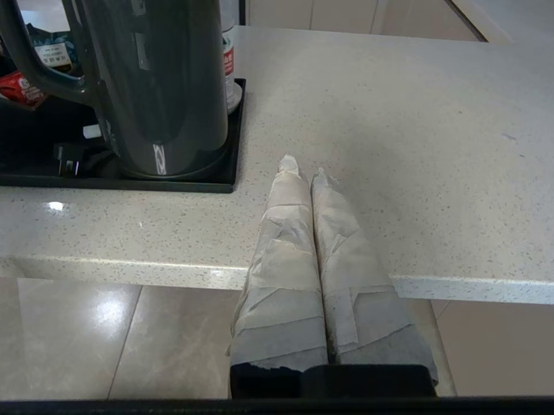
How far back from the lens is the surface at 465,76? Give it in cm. approx. 64.2 cm
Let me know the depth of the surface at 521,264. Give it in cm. approx. 37.3 cm
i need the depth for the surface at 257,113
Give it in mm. approx. 522 mm
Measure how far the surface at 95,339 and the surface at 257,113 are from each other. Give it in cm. approx. 95.5 cm
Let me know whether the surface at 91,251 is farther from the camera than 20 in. nope
